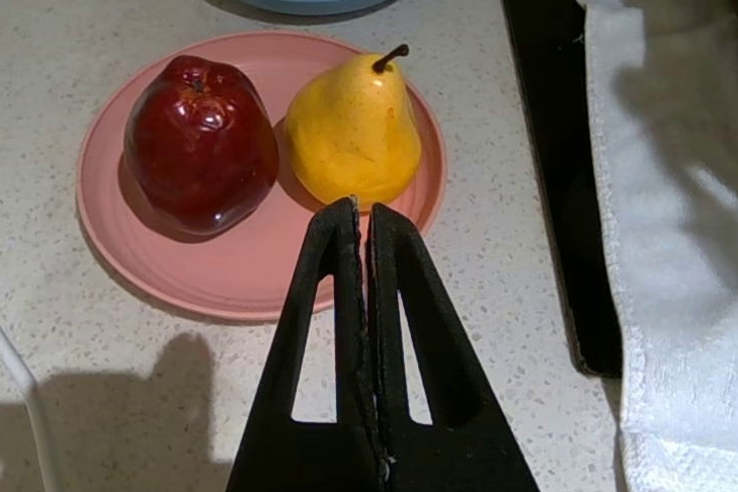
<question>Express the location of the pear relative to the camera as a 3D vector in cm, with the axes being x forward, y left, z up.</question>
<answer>(31.6, -2.7, 6.4)</answer>
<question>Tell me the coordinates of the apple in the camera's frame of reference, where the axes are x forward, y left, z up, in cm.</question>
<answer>(30.3, 4.2, 4.7)</answer>
